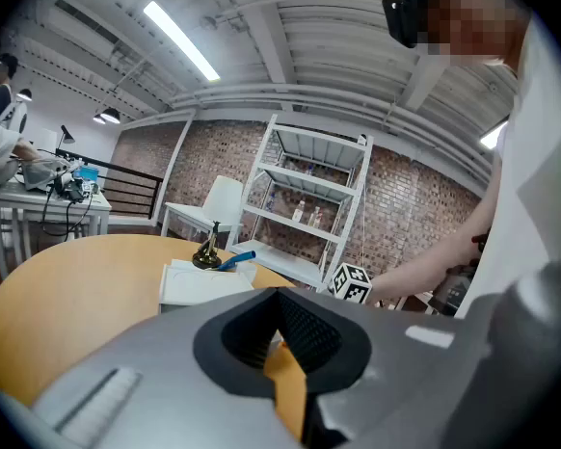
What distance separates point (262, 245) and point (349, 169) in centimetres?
146.8

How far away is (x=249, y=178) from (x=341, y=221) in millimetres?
1167

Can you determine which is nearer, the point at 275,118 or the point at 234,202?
the point at 234,202

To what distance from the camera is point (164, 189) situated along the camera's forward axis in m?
2.254

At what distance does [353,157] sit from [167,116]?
4.020 m

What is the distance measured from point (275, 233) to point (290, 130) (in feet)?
4.012

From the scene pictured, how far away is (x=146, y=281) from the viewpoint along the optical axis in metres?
0.337

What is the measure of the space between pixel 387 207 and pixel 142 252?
89.13 inches

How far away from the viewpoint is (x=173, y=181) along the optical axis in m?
2.308

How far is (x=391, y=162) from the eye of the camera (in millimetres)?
1598

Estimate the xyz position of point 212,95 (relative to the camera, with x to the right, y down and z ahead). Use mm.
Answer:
(-1145, -2208, 1818)

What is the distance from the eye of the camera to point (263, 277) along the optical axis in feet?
2.242

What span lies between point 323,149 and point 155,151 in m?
3.638

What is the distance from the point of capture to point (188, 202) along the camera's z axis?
2.221 metres

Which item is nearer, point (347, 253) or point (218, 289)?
point (218, 289)

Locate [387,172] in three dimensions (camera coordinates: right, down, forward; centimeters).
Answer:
(141.7, -65.8, 161.3)

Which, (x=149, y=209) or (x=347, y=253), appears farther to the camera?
(x=149, y=209)

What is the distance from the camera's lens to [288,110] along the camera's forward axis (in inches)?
73.40

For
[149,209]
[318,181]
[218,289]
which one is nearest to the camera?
[218,289]

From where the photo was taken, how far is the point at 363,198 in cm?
168.7

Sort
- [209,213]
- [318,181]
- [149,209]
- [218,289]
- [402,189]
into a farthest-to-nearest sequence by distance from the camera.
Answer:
[149,209], [402,189], [318,181], [209,213], [218,289]

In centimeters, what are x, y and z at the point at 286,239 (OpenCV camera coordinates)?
(8.1, 19.2, 185.8)

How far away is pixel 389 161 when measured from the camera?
160.4 cm
